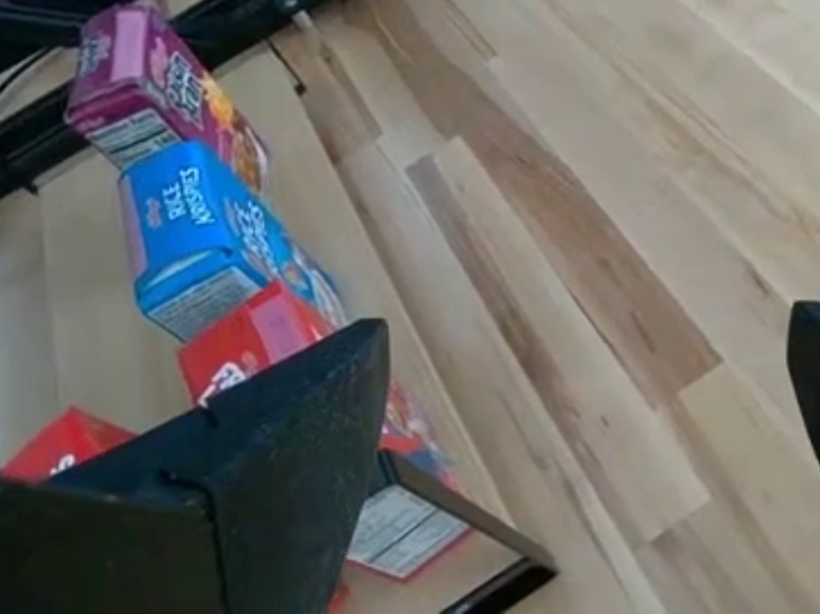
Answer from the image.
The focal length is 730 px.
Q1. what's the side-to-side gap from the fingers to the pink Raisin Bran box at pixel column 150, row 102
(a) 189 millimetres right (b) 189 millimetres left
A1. b

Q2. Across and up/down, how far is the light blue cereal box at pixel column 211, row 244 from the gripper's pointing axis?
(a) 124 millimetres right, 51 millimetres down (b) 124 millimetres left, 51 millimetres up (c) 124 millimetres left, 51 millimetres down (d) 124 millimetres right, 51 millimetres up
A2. c

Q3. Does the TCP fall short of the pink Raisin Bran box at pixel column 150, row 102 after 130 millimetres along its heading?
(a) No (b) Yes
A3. b

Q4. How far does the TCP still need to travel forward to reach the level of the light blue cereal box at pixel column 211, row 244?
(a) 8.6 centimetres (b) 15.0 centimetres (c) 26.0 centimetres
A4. b

